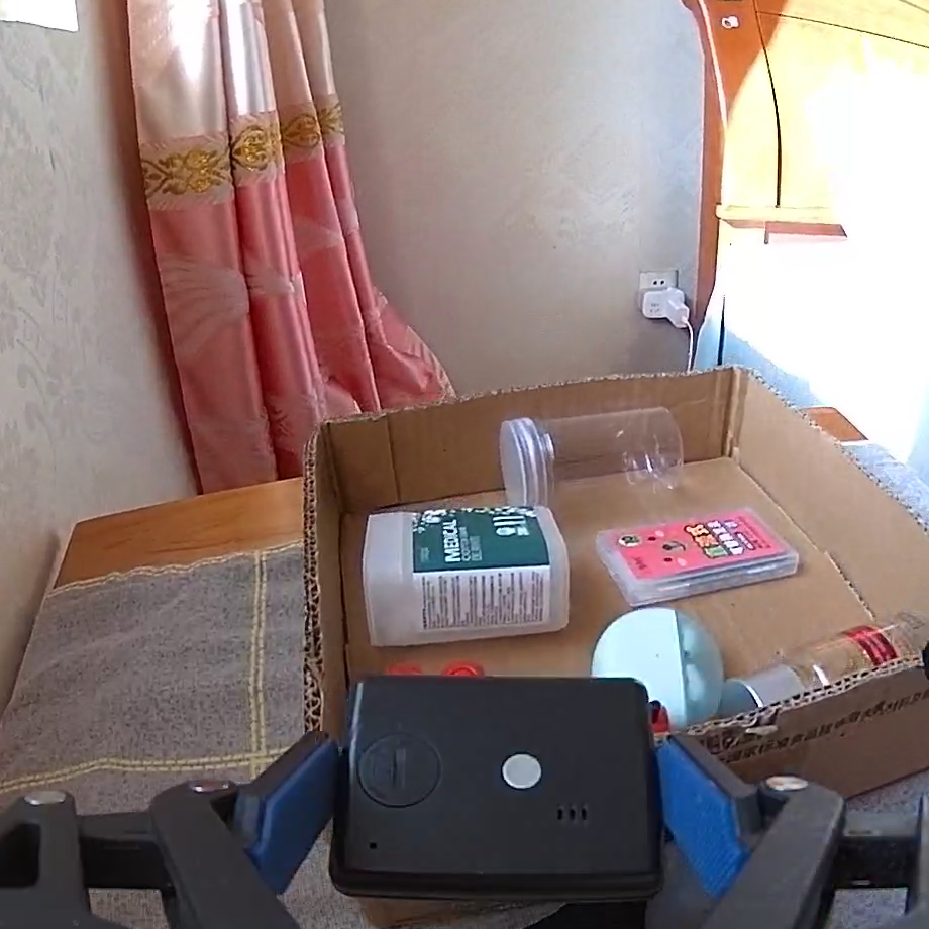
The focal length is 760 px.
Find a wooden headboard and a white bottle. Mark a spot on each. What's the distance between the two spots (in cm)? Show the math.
Wooden headboard: at (809, 38), depth ≈ 108.5 cm
White bottle: at (455, 572), depth ≈ 29.7 cm
Difference across the image ≈ 118.6 cm
Depth difference = 108.5 − 29.7 = 78.8 cm
Total distance = √(difference across the image² + depth difference²) = √(118.6² + 78.8²) = 142.4 cm
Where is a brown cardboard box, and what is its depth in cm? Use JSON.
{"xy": [758, 453], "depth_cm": 42.0}
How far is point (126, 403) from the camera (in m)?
0.649
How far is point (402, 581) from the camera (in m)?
0.296
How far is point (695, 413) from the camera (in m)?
0.433
